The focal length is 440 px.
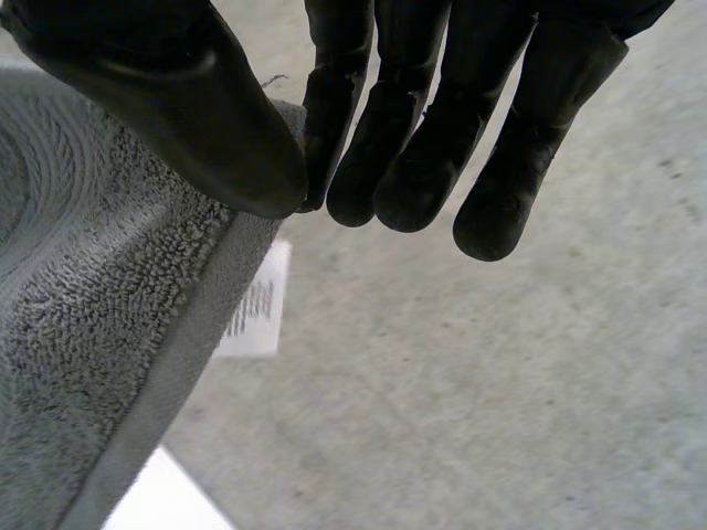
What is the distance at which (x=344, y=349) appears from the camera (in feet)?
2.180

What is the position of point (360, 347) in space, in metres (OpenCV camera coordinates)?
(0.017, 0.130, 0.662)

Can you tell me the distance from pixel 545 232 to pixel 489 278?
0.350 feet

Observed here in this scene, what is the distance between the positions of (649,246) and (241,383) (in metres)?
0.641

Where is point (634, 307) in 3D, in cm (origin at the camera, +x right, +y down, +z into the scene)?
(40.8, 6.6, 61.8)

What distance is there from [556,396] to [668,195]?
0.335 meters

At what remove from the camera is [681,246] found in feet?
2.027

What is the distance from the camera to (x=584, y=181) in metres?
0.644

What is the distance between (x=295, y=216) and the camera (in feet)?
2.278

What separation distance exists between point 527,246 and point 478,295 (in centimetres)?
10.2

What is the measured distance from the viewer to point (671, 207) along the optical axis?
625mm

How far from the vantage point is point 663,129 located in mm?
637

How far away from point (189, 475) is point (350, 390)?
0.942 ft

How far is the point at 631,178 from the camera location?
2.088ft

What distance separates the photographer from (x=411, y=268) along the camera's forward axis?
664mm

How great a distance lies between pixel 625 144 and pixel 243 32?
2.101ft

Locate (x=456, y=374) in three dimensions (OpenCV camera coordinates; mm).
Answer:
(158, 167, 640)

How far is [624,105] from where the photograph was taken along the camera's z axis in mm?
648
